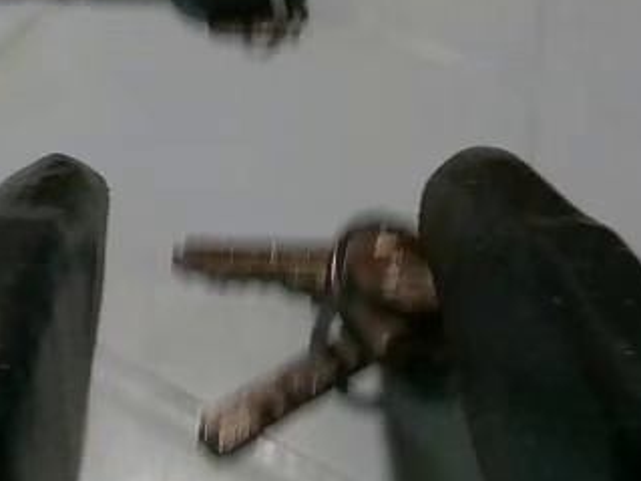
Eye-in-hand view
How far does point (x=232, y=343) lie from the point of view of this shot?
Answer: Around 11.3 centimetres.
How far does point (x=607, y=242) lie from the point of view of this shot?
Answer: Around 7.6 centimetres.
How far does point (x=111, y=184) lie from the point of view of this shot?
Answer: Around 13.2 centimetres.
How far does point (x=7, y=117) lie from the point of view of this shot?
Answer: Around 13.9 centimetres.
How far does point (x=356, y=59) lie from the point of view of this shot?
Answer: Around 16.9 centimetres.
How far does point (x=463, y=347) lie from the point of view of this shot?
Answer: Around 9.9 centimetres.
